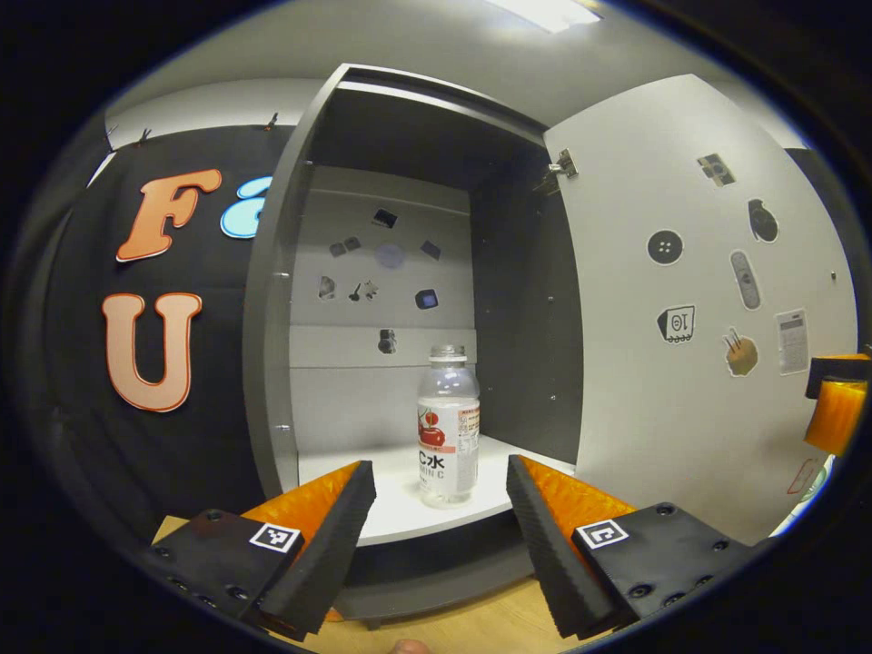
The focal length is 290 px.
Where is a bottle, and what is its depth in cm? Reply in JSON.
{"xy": [449, 389], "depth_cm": 27.2}
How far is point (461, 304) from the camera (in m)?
0.585
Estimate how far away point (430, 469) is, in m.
0.265
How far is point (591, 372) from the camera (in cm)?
32.2
